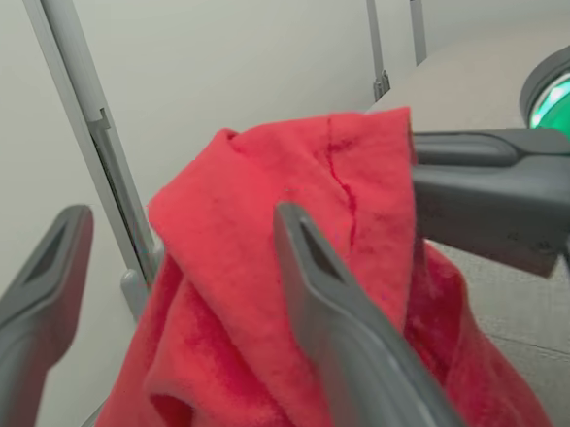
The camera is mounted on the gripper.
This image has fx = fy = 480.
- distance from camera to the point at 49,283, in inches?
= 3.1
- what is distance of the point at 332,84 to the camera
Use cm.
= 131.9
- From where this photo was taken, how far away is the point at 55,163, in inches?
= 24.4
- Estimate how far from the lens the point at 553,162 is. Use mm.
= 129
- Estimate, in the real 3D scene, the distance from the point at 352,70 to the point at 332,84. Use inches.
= 5.3
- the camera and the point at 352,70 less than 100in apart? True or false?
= true
